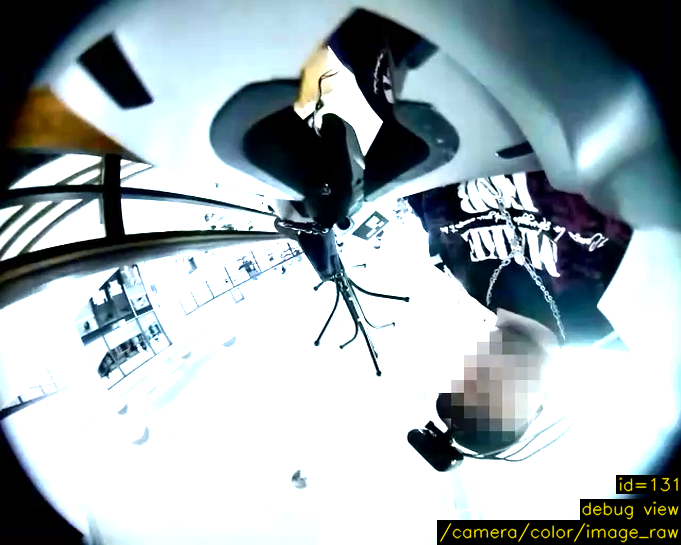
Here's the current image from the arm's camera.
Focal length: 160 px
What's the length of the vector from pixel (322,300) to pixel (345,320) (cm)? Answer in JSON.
{"estimate_cm": 146}
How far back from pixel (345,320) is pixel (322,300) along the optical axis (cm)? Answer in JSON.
{"estimate_cm": 124}
